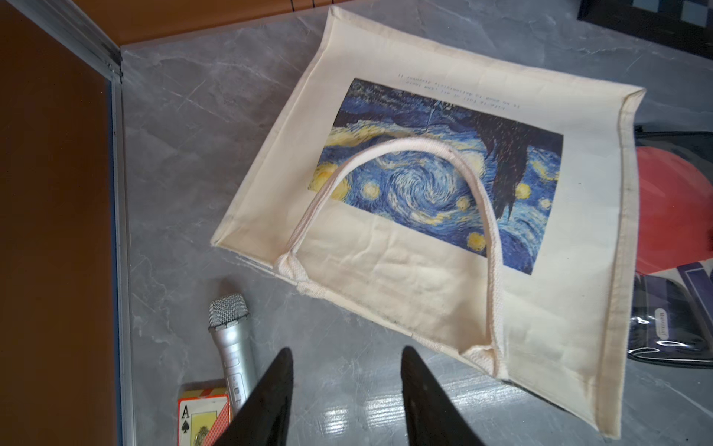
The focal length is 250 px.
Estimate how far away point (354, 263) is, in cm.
23.3
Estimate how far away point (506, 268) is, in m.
0.23
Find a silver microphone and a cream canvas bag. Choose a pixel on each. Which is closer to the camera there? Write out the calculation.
Silver microphone: at (231, 335), depth ≈ 29.9 cm
Cream canvas bag: at (424, 270), depth ≈ 23.1 cm
Comparison: 23.1 < 29.9
Closer to the camera: cream canvas bag
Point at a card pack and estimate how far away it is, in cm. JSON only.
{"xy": [201, 417], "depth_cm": 30.4}
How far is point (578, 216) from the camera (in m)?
0.23
